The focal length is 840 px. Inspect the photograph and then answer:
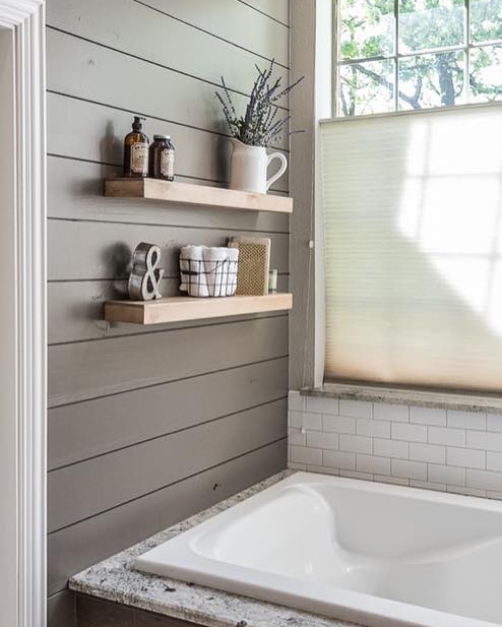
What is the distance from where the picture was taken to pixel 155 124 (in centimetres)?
263

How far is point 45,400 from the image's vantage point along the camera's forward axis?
220 centimetres

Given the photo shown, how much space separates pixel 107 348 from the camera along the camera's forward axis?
8.01 feet

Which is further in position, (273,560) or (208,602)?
(273,560)

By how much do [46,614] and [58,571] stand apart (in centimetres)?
12

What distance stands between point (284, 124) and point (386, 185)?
19.7 inches

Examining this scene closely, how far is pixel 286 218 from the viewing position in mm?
3482

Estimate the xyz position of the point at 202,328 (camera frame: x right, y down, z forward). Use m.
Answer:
(-0.17, 0.05, 2.91)

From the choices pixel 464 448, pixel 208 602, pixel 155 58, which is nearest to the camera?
pixel 208 602

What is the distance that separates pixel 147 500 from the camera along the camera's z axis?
8.65 feet

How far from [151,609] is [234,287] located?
112 centimetres

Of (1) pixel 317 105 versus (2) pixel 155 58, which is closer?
(2) pixel 155 58

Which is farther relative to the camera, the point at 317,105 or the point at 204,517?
the point at 317,105

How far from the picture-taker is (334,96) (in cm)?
351

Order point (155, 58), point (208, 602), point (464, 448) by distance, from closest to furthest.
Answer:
point (208, 602) → point (155, 58) → point (464, 448)

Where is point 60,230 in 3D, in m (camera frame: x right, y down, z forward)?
(-0.51, -0.22, 2.25)

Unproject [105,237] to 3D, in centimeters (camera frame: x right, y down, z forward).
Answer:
(-42, -22, 242)

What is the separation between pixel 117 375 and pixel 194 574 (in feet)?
2.05

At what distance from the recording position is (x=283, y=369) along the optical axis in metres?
3.48

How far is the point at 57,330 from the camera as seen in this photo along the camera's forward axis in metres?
2.26

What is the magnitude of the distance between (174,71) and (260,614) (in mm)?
1689

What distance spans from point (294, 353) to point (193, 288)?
941 millimetres

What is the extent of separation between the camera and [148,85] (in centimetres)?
261
